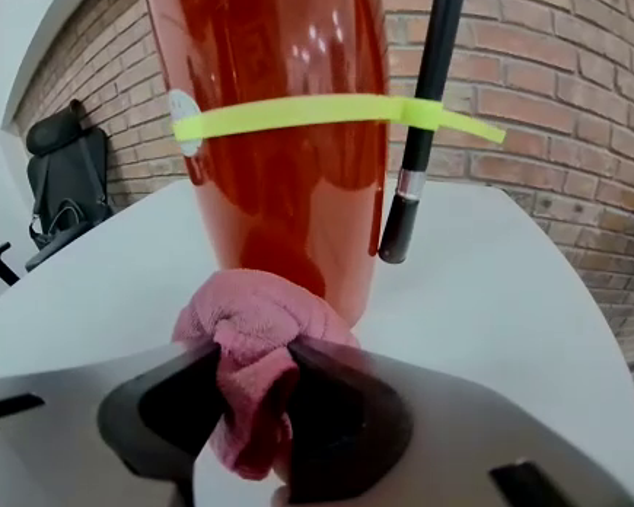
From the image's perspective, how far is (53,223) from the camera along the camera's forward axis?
47.6 cm

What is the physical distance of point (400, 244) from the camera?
0.457 ft

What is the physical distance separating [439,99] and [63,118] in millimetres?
1099

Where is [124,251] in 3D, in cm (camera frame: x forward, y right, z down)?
(25.9, -29.2, 0.4)

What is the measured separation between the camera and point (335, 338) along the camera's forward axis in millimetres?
112

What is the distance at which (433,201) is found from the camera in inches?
14.11

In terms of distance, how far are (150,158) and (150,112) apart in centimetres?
14.8

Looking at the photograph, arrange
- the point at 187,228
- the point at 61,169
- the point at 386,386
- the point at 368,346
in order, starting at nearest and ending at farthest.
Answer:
1. the point at 386,386
2. the point at 368,346
3. the point at 187,228
4. the point at 61,169

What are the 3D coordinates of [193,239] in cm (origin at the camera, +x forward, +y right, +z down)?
(28.6, -17.8, -1.7)

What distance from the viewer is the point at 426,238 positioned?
28.0 cm

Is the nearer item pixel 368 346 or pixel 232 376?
pixel 232 376

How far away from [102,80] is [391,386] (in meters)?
0.96

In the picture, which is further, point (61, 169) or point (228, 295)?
point (61, 169)

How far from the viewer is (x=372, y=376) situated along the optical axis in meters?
0.07

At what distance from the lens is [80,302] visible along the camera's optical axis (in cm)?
17.6

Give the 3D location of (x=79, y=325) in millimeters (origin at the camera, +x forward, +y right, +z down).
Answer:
(154, -255, 93)

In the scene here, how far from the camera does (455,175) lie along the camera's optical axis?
1.332ft

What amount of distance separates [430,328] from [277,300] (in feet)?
0.47

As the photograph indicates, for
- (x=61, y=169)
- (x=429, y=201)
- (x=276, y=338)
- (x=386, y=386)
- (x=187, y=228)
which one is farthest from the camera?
(x=61, y=169)

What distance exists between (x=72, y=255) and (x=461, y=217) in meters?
0.65

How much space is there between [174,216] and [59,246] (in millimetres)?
350

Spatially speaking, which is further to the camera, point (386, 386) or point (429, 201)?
point (429, 201)

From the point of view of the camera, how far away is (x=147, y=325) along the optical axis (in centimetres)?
17.4
